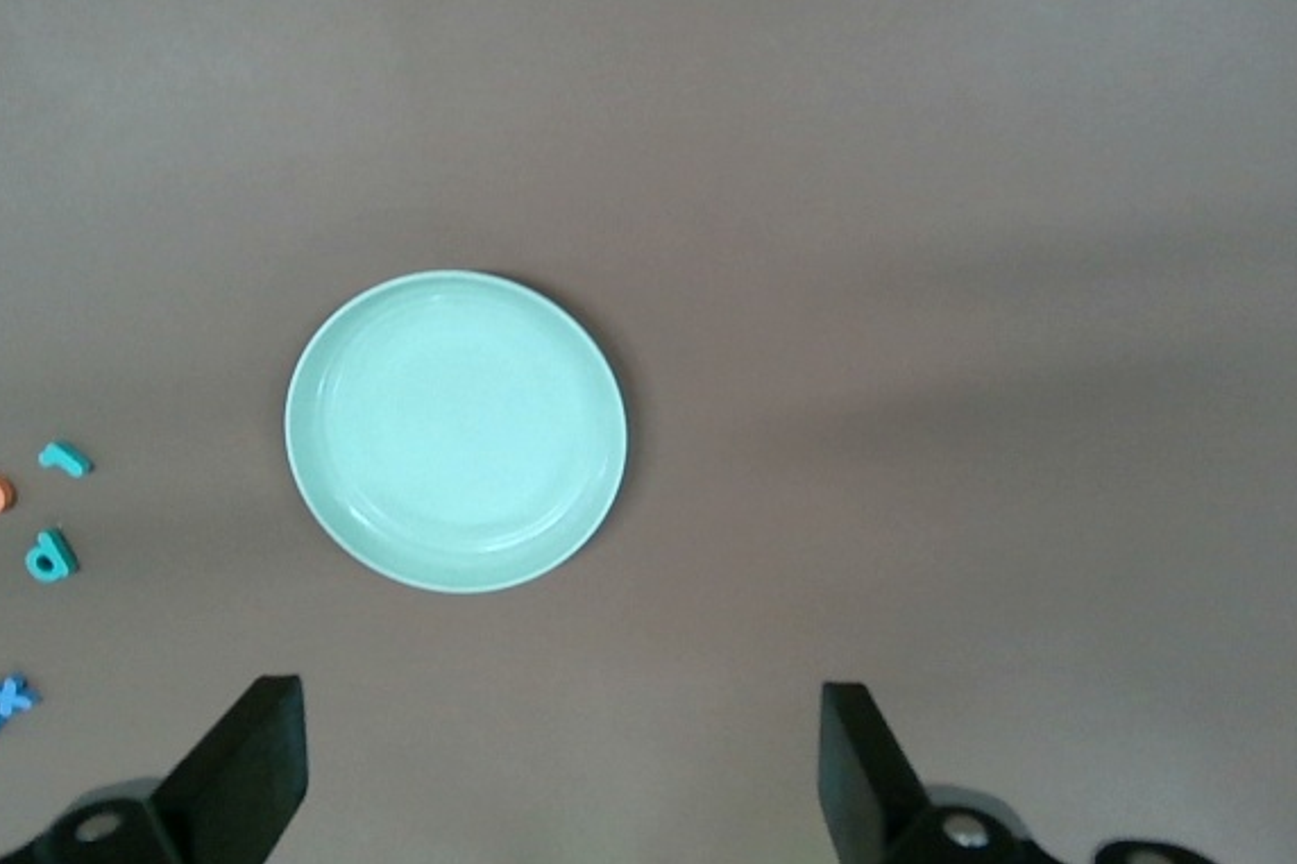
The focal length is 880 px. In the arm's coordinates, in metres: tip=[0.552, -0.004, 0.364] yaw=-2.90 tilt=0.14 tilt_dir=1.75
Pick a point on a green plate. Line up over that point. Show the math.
Green plate: pixel (456, 432)
Spot straight below the gripper: (610, 322)
Gap right in the image ≈ -0.095 m
Gap up in the image ≈ -0.066 m
Image right, in the arm's axes = (cos(yaw), sin(yaw)) = (cos(-2.90), sin(-2.90)) = (-0.971, -0.239)
Image up, in the arm's axes = (-sin(yaw), cos(yaw)) = (0.239, -0.971)
Move = gap right × image right + gap up × image up = -0.095 × (-0.971, -0.239) + (-0.066) × (0.239, -0.971) = (0.076, 0.087) m
New position = tip + move = (0.552, -0.004) + (0.076, 0.087) = (0.628, 0.083) m
Distance to move = √(0.076² + 0.087²) = 0.116 m
Lined up already (within 0.02 m)? 0.116 ≥ 0.02, so no
